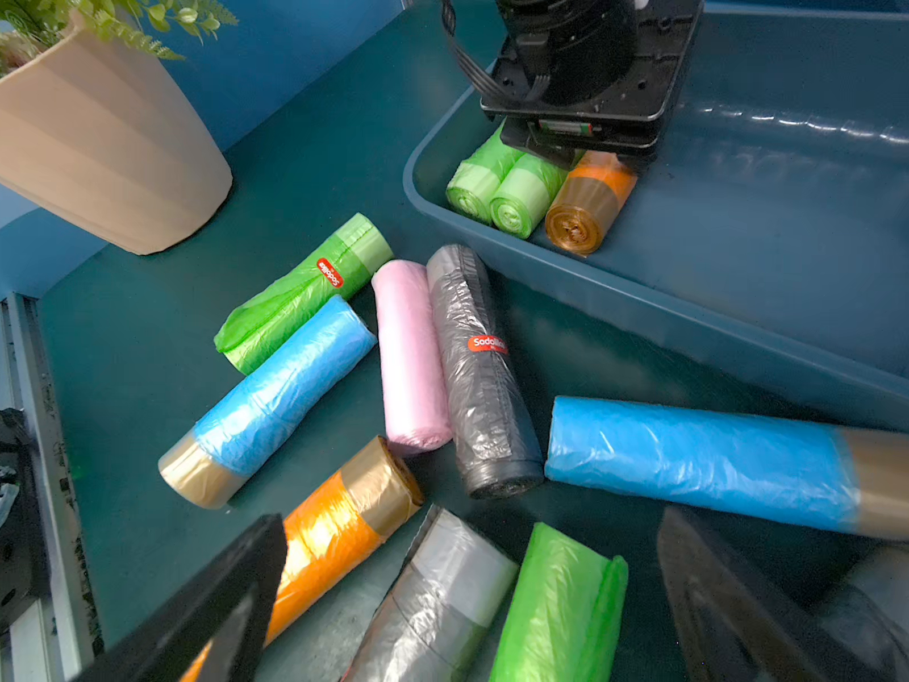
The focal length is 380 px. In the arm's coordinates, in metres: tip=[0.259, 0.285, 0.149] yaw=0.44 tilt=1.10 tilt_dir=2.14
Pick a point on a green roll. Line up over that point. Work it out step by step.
Green roll: pixel (560, 602)
Spot straight below the gripper: (520, 580)
Gap right in the picture ≈ 0.018 m
Gap up in the picture ≈ -0.007 m
Picture right, in the arm's axes = (cos(yaw), sin(yaw)) = (cos(0.44), sin(0.44)) = (0.905, 0.426)
Picture up, in the arm's axes = (-sin(yaw), cos(yaw)) = (-0.426, 0.905)
Move = gap right × picture right + gap up × picture up = 0.018 × (0.905, 0.426) + (-0.007) × (-0.426, 0.905) = (0.019, 0.001) m
Target = tip + move = (0.259, 0.285) + (0.019, 0.001) = (0.278, 0.286) m
Distance to move = √(0.019² + 0.001²) = 0.019 m
Lined up already (within 0.02 m)? 0.019 < 0.02, so yes
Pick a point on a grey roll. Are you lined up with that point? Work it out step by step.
Grey roll: pixel (441, 602)
Spot straight below the gripper: (520, 580)
Gap right in the picture ≈ -0.035 m
Gap up in the picture ≈ -0.008 m
Picture right, in the arm's axes = (cos(yaw), sin(yaw)) = (cos(0.44), sin(0.44)) = (0.905, 0.426)
Picture up, in the arm's axes = (-sin(yaw), cos(yaw)) = (-0.426, 0.905)
Move = gap right × picture right + gap up × picture up = -0.035 × (0.905, 0.426) + (-0.008) × (-0.426, 0.905) = (-0.028, -0.022) m
Target = tip + move = (0.259, 0.285) + (-0.028, -0.022) = (0.231, 0.263) m
Distance to move = √((-0.028)² + (-0.022)²) = 0.036 m
Lined up (within 0.02 m)? 0.036 ≥ 0.02, so no
